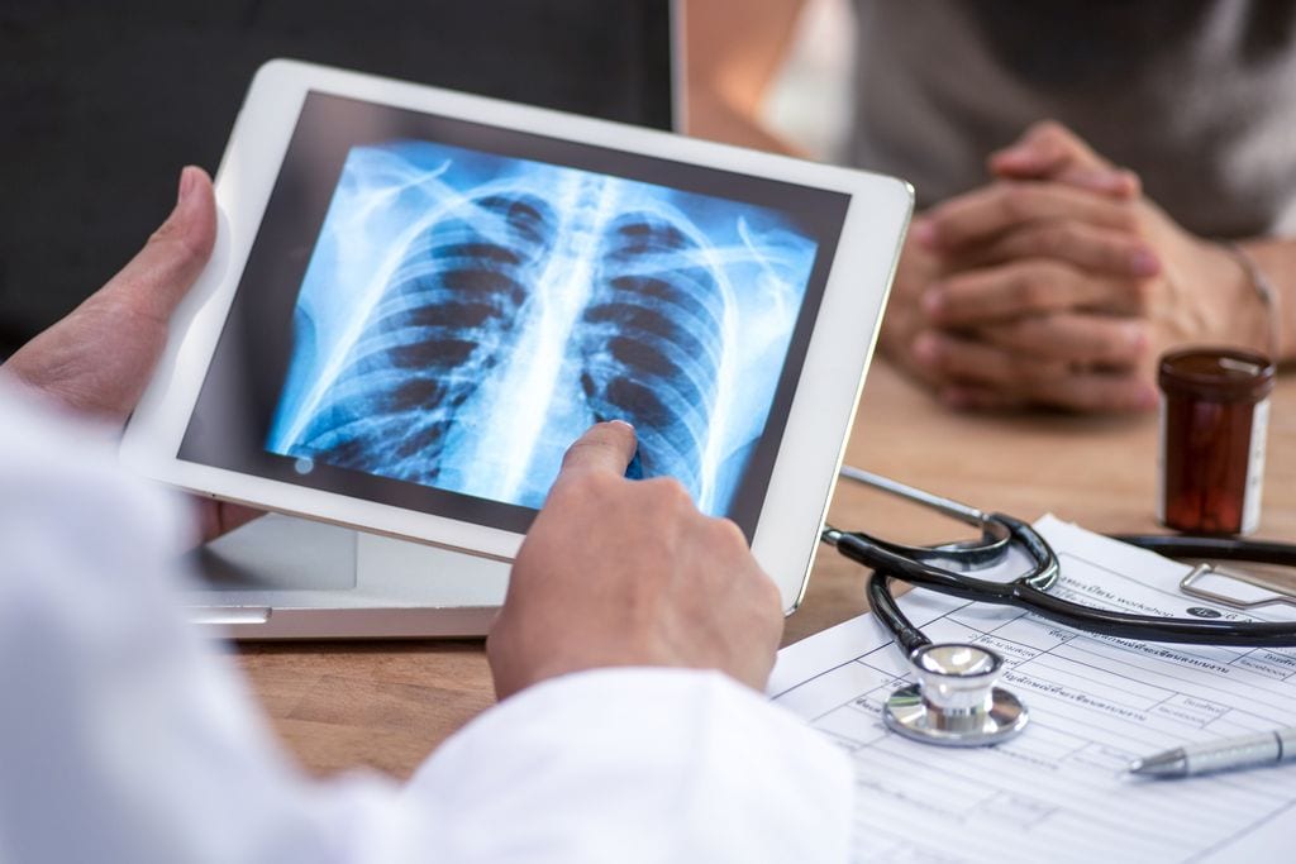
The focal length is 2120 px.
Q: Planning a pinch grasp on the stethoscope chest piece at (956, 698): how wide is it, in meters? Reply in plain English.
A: The physical width of the stethoscope chest piece at (956, 698) comes out to 0.042 meters.
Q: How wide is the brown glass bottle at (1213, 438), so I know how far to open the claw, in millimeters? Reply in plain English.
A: The brown glass bottle at (1213, 438) has a width of 40 millimeters.
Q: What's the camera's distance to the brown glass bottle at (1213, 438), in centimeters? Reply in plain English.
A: Looking through the camera, the brown glass bottle at (1213, 438) is about 82.4 centimeters away.
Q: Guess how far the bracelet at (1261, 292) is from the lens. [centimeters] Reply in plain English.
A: The bracelet at (1261, 292) has a depth from the camera of 105.0 centimeters.
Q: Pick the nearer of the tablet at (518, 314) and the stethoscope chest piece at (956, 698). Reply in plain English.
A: Between the tablet at (518, 314) and the stethoscope chest piece at (956, 698), the one that comes first in depth is the stethoscope chest piece.
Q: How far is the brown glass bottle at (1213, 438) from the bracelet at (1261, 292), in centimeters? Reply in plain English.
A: The actual distance between the brown glass bottle at (1213, 438) and the bracelet at (1261, 292) is close to 25.2 centimeters.
